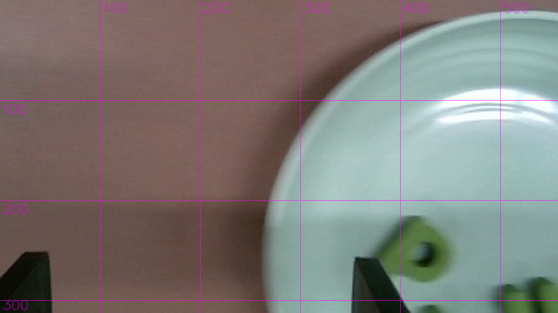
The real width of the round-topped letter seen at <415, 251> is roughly 26 mm.
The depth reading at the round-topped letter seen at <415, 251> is 220 mm.
